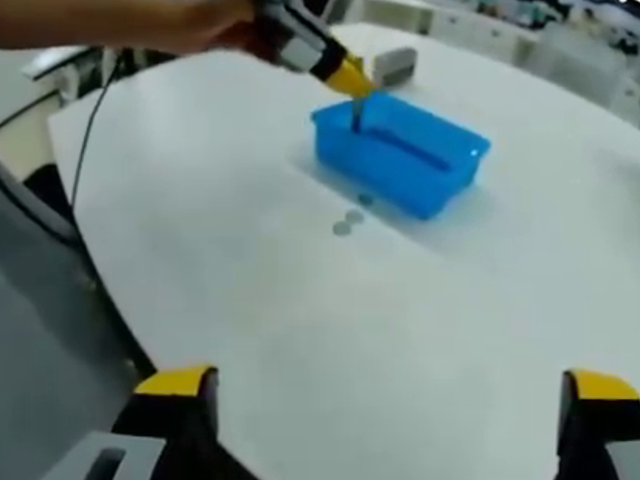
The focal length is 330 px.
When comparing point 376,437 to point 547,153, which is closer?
point 376,437

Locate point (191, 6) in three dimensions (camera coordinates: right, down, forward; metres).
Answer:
(-0.117, -0.183, 0.206)

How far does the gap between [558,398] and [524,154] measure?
1.187 feet

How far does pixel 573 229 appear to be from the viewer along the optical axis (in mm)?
288

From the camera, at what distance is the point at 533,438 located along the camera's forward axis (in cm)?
15.2

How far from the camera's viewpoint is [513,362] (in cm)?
19.4

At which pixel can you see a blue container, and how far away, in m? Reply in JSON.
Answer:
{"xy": [406, 148], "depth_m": 0.384}

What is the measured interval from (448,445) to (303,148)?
1.103ft

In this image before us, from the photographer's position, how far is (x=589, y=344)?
0.632 feet

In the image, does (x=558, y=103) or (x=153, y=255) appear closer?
(x=153, y=255)

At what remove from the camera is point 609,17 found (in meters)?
2.487

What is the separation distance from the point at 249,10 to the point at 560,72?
1.497 metres

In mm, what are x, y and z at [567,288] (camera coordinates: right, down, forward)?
(220, 50, 235)

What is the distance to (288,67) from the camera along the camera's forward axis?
0.865 feet

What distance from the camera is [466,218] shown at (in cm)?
30.1

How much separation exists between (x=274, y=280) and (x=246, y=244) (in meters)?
0.045

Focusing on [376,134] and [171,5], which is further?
[376,134]

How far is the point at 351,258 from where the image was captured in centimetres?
26.6
